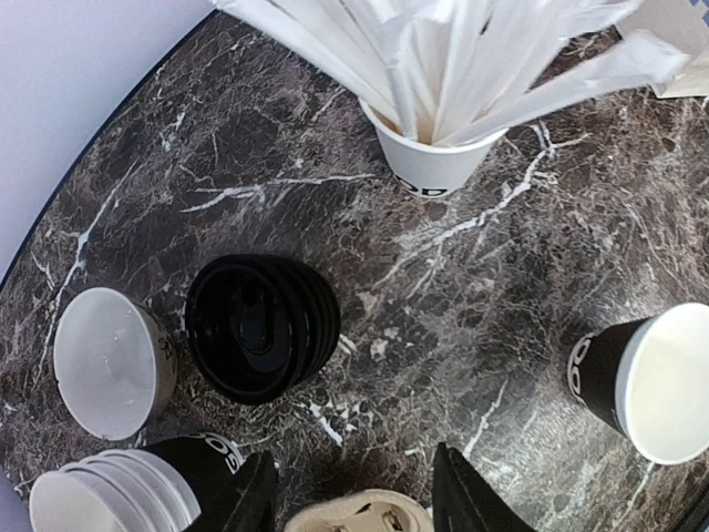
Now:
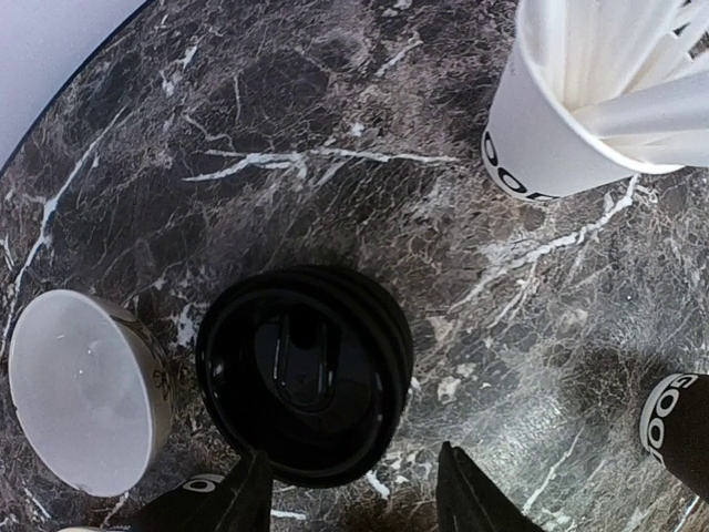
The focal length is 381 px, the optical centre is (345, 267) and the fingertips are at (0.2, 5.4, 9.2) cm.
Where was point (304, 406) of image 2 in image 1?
[253, 349]
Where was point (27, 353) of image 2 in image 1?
[68, 339]
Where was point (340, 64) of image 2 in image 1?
[286, 116]
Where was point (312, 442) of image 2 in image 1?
[261, 376]
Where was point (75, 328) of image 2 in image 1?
[106, 319]
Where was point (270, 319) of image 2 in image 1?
[233, 294]
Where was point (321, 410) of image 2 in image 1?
[264, 352]
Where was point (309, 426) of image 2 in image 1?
[259, 365]
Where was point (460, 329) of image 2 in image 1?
[383, 301]
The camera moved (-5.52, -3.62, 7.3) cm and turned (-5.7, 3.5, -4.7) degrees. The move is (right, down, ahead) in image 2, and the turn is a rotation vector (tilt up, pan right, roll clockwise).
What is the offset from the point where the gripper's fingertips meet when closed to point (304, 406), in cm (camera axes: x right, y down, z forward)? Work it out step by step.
In image 1: (253, 349)
Lens distortion: small
Corrected for the turn = (253, 349) rotated by (5.7, -3.5, 4.7) degrees = (225, 302)
Shift in y = 302 - 406 = -104 px
Pixels from centre = 302 - 267 = 35 px
Depth = (focal length * move down - pixels from centre * move ahead) / shift = (381 * (-3.62) - 35 * 7.3) / (-104) = (-1379.22 - 255.5) / (-104) = -1634.72 / (-104) = 15.7 cm
Right of the camera ~ -1.8 cm
Down from the camera ~ 6.0 cm
From the fingertips = (right, down, depth) - fingertips = (-1.8, 6.0, 15.7) - (0.2, 5.4, 9.2) = (-2.0, 0.6, 6.5) cm
Would the fingertips close on that exact spot? no
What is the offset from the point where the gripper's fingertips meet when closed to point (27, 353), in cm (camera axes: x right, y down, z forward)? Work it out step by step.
In image 1: (68, 339)
Lens distortion: too large to triangulate
Depth ~ 17.0 cm
Right of the camera ~ -19.3 cm
Down from the camera ~ 5.2 cm
From the fingertips = (right, down, depth) - fingertips = (-19.3, 5.2, 17.0) - (0.2, 5.4, 9.2) = (-19.5, -0.2, 7.8) cm
Would the fingertips close on that exact spot? no
